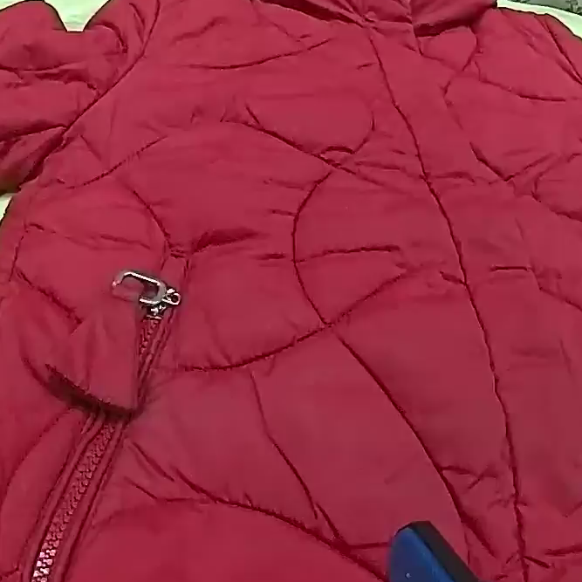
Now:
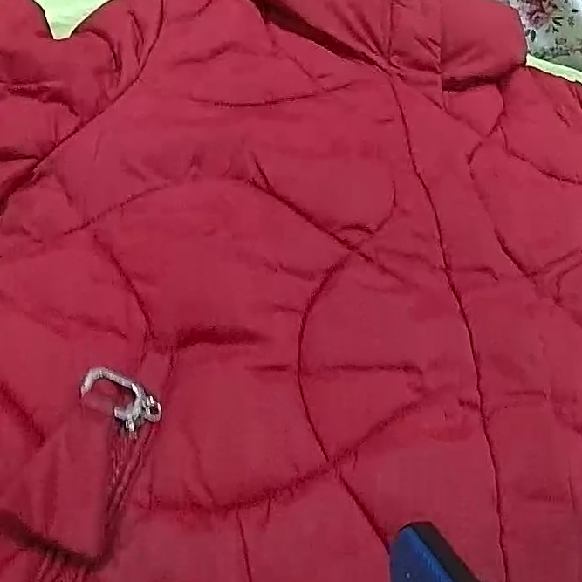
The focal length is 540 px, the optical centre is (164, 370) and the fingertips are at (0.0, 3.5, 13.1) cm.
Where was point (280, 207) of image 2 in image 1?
[270, 139]
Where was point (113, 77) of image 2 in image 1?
[122, 56]
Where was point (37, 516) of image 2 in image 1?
[80, 374]
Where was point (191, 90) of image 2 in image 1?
[189, 59]
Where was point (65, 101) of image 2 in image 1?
[83, 79]
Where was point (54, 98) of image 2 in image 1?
[74, 77]
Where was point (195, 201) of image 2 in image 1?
[198, 141]
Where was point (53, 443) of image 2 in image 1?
[91, 322]
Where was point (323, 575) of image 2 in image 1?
[329, 416]
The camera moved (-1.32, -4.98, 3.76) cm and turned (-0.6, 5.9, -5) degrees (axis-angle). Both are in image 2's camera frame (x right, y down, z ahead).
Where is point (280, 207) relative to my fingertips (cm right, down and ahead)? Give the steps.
In image 1: (270, 139)
Lens distortion: too large to triangulate
Estimated depth ≈ 24.1 cm
Right of the camera ≈ 5.4 cm
Down from the camera ≈ -7.7 cm
Offset = (right, down, depth) - fingertips = (5.4, -7.7, 24.1) - (0.0, 3.5, 13.1) = (5.4, -11.2, 11.0) cm
Would the fingertips close on that exact spot? no
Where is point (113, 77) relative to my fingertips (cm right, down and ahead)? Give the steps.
In image 1: (122, 56)
Lens distortion: too large to triangulate
Estimated depth ≈ 27.0 cm
Right of the camera ≈ -2.9 cm
Down from the camera ≈ -16.5 cm
Offset = (right, down, depth) - fingertips = (-2.9, -16.5, 27.0) - (0.0, 3.5, 13.1) = (-2.9, -20.0, 13.9) cm
Would the fingertips close on that exact spot? no
